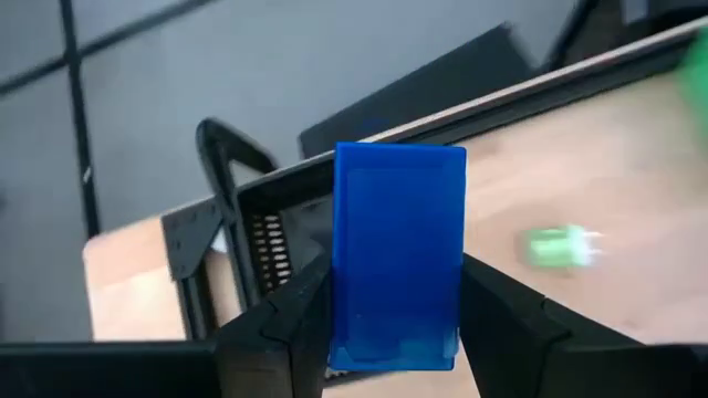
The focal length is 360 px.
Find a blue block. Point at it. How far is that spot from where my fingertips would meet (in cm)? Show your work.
Where the fingertips would meet: pixel (389, 264), depth ≈ 11.0 cm
Blue block: pixel (399, 181), depth ≈ 9.3 cm
Forward = object depth - fingertip depth = 9.3 - 11.0 = -1.7 cm
Right of the fingertips ≈ 0.1 cm
Down from the fingertips ≈ -2.4 cm
Total distance = √(forward² + right² + down²) = √((-1.7)² + 0.1² + (-2.4)²) = 2.9 cm
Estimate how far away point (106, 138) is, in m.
1.431
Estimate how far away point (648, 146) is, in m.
0.265
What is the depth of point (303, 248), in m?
0.303
